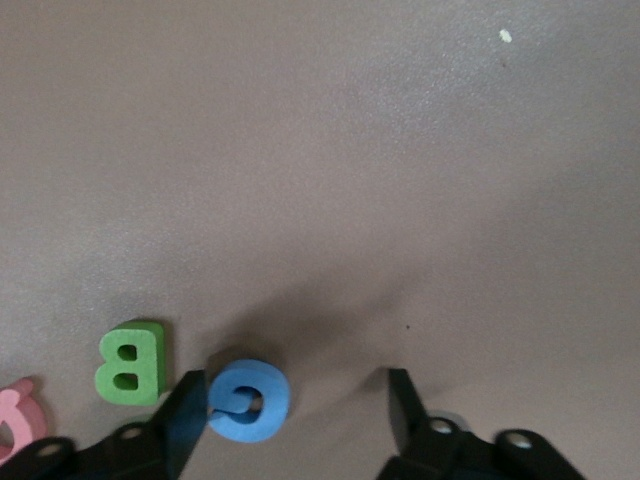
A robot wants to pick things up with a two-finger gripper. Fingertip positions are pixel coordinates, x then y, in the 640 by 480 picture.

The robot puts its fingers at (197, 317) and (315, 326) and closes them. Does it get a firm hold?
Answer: No

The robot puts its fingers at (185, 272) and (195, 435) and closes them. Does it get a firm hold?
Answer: No

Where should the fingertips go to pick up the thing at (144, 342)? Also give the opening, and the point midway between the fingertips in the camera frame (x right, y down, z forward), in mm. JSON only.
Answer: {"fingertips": [[77, 357], [193, 361]], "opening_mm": 47, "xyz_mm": [-75, 47, 153]}

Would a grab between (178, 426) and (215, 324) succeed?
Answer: No

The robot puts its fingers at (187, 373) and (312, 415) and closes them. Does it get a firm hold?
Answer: Yes

